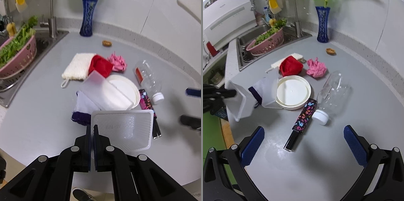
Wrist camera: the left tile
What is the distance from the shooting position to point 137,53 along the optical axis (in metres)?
0.359

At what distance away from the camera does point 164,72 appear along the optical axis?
0.343 metres

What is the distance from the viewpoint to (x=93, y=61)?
214 mm

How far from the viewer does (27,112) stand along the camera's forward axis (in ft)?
0.578

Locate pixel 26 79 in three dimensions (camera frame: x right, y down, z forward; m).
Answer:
(-0.188, -0.056, 0.215)

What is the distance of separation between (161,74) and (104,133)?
0.332 m

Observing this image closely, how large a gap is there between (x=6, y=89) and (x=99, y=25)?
1.414 feet

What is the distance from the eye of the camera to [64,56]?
277 mm

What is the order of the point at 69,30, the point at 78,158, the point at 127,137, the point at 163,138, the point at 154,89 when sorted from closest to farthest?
the point at 78,158 → the point at 127,137 → the point at 163,138 → the point at 154,89 → the point at 69,30

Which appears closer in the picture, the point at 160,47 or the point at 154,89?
the point at 154,89

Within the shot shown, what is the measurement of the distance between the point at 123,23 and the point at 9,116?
50.9 cm

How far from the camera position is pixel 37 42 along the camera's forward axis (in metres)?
0.318

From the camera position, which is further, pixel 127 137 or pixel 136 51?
pixel 136 51

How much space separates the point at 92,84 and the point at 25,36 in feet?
1.000

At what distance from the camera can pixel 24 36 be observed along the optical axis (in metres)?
0.230

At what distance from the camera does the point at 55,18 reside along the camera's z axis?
28.0 cm

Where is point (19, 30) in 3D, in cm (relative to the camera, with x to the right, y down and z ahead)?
(-28.8, -26.3, 22.6)

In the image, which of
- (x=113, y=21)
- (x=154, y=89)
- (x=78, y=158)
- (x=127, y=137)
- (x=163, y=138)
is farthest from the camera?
(x=113, y=21)

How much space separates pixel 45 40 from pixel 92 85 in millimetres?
331

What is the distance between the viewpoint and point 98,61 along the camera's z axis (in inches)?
8.52

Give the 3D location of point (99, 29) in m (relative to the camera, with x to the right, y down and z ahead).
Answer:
(0.001, -0.318, 0.388)

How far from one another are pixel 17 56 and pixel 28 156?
0.267 metres

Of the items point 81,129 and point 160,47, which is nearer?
point 81,129
